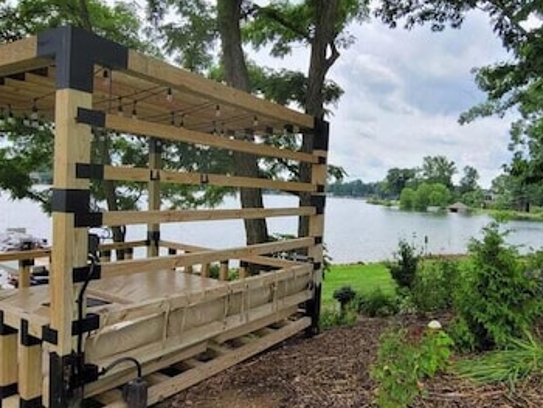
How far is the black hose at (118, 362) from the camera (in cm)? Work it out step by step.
Edge pixels: (98, 372), (143, 375)
Actual span ~ 26.2 cm
Span in the image = sqrt((143 - 98)**2 + (375 - 372)**2) = 45 px
Focal length ~ 470 px
Distance from the camera = focal length * actual span / span in the image = 470 * 26.2 / 45 = 273.6 cm
